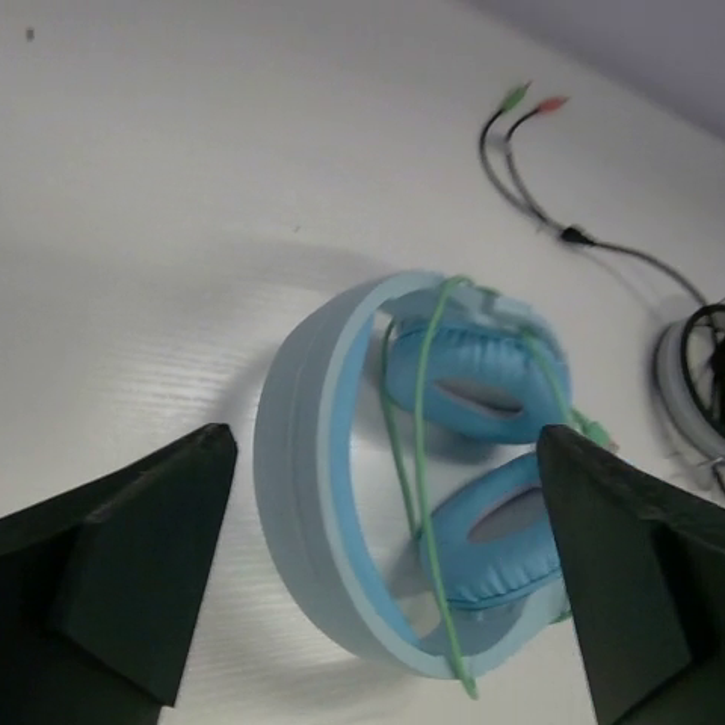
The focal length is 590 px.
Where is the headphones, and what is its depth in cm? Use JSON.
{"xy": [475, 363], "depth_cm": 28.9}
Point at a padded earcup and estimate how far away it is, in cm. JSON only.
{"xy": [496, 573], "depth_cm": 27.4}
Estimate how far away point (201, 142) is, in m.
0.332
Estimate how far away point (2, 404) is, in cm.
25.0
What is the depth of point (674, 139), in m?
0.611
